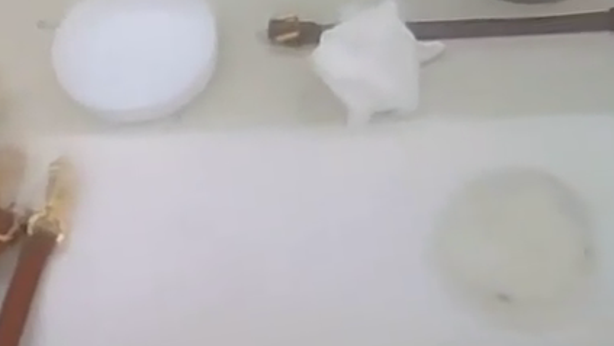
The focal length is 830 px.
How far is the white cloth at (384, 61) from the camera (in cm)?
57.8
